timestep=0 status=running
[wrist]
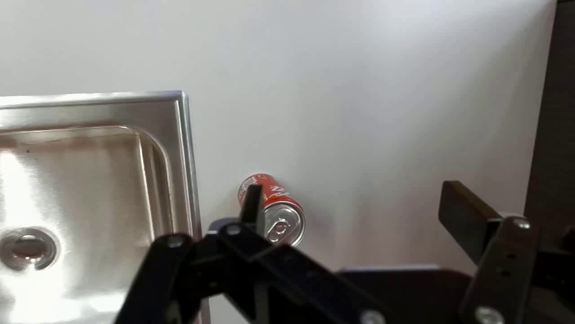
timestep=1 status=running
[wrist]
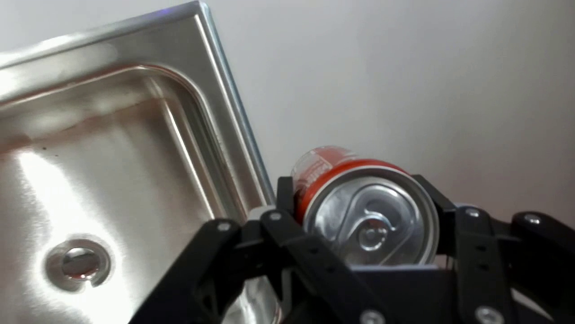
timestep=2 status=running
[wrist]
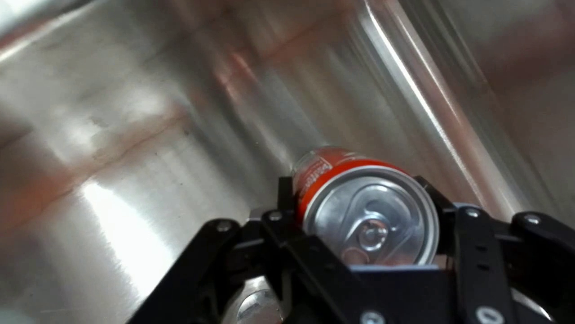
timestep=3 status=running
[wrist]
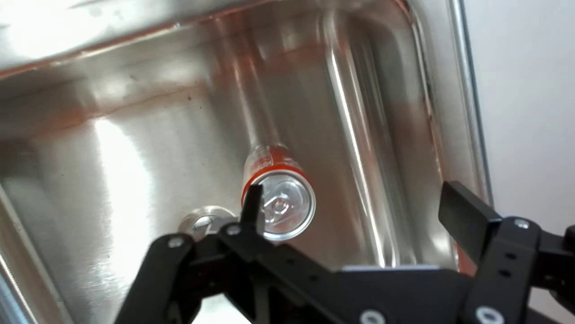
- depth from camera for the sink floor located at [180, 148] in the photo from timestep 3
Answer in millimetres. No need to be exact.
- 285 mm
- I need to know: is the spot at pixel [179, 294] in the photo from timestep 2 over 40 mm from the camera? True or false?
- true
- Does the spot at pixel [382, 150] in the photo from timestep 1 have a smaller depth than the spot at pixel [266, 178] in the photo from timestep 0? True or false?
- true
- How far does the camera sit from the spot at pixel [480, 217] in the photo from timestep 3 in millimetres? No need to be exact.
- 127 mm
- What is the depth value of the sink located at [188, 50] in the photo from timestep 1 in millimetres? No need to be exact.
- 274 mm
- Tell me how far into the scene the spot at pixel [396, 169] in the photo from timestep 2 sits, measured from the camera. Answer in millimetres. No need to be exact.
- 138 mm
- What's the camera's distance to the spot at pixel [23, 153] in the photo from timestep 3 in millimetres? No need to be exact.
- 275 mm
